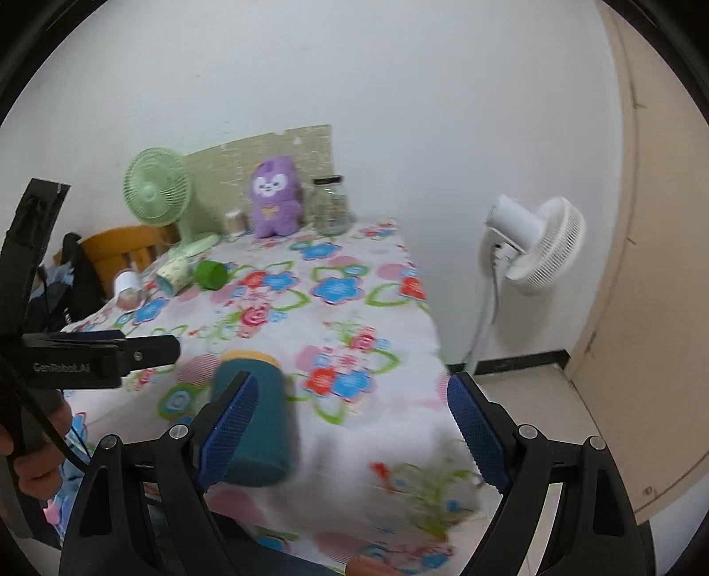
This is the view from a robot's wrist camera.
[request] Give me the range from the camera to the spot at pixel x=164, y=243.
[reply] 740 millimetres.
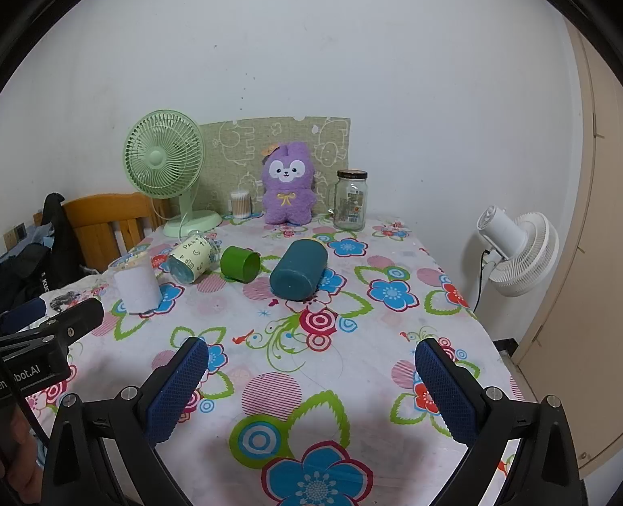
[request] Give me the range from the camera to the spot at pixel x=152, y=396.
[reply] 58 millimetres.
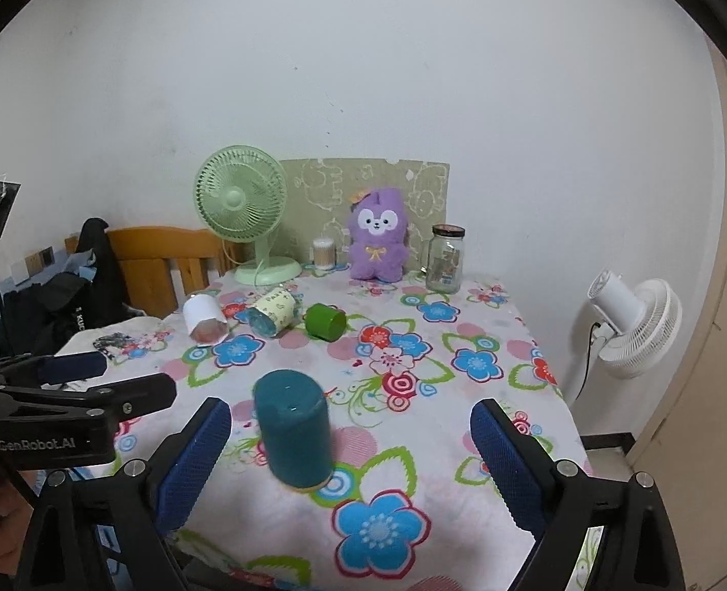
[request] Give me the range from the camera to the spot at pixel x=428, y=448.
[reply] 298 millimetres.
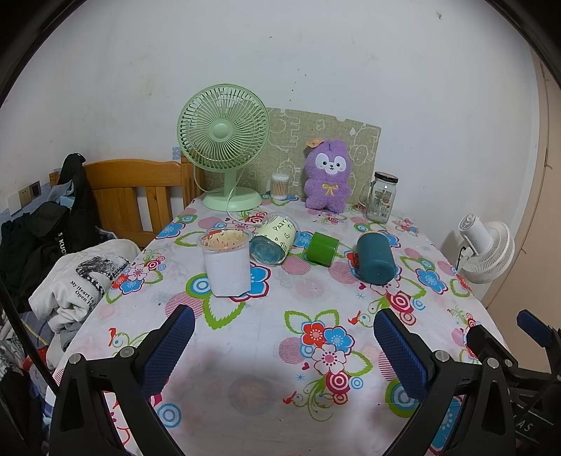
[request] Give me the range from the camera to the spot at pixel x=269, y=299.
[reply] 301 millimetres.
